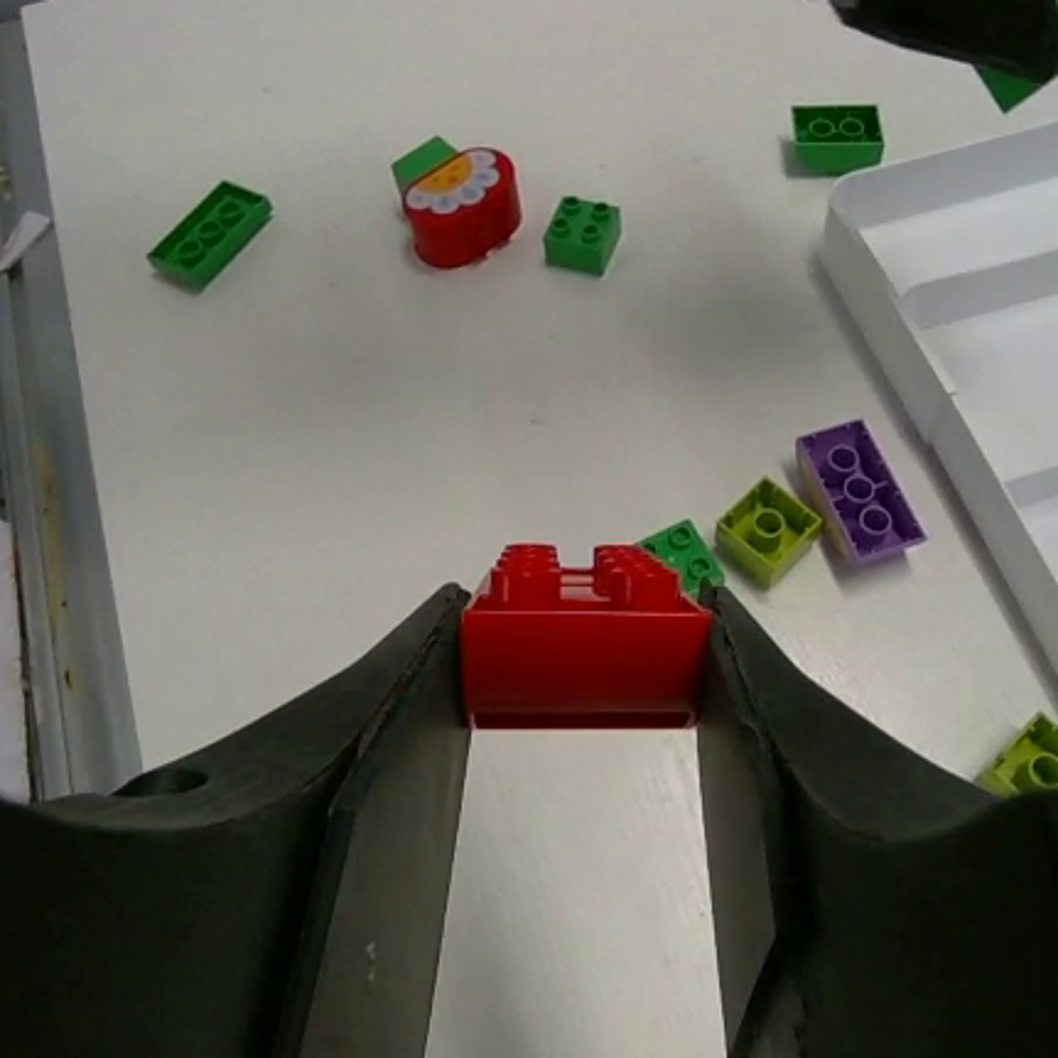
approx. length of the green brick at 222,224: 69 mm
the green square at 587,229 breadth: 36 mm
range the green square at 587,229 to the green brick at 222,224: 198 mm
